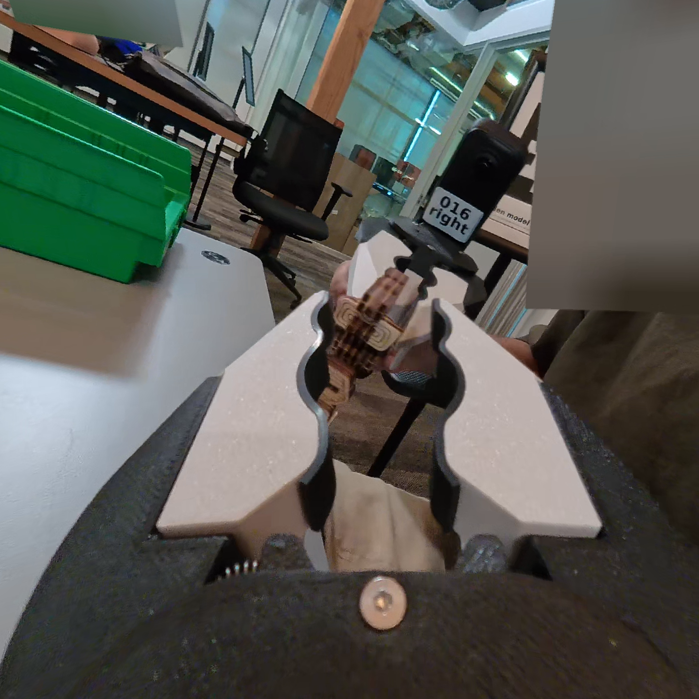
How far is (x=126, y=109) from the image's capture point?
143.6cm

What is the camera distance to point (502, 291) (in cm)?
307.0

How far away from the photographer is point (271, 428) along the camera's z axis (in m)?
0.083

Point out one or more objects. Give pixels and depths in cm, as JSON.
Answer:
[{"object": "grey table", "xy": [24, 425], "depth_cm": 20.5}, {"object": "model", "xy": [362, 334], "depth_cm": 14.5}]

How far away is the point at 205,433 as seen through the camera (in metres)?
0.083

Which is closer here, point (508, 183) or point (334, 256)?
point (508, 183)

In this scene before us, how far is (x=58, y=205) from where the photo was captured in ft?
1.031

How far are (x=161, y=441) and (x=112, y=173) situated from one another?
301mm

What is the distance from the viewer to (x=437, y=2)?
3.223m

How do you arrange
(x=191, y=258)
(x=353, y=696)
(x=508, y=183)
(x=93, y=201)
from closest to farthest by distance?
(x=353, y=696), (x=508, y=183), (x=93, y=201), (x=191, y=258)

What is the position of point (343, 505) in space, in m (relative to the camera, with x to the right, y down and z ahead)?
(-0.002, 0.128, 0.328)

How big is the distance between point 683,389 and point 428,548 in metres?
0.224

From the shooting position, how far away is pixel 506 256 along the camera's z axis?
0.682 m

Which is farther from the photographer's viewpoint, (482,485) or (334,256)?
(334,256)

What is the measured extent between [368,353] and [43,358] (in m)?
0.209

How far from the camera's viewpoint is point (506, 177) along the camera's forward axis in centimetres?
24.4

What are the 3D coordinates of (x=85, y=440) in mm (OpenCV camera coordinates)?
(-129, 44, 212)

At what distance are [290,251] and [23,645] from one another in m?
3.802
